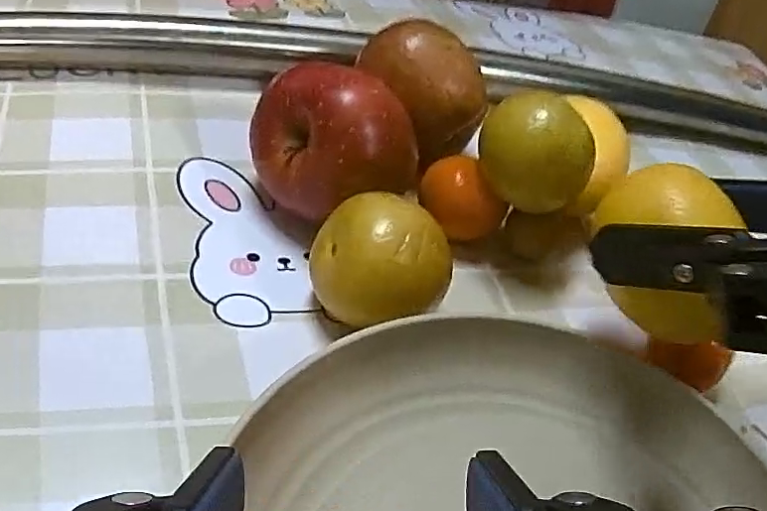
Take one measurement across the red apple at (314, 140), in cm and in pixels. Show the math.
Physical size ≈ 6.0 cm
Opposite edges: (254, 163), (404, 108)
Size in pixels = sqrt((404 - 254)^2 + (163 - 108)^2) = 160 px
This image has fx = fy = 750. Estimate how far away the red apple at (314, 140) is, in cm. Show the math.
Depth = focal length * physical size / size in pixels = 750 * 6.0 / 160 = 28.1 cm
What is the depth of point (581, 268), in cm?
31.7
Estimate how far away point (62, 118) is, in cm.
30.8
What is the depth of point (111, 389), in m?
0.219
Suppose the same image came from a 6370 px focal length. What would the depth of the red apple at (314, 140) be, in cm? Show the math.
Depth = focal length * physical size / size in pixels = 6370 * 6.0 / 160 = 238.9 cm
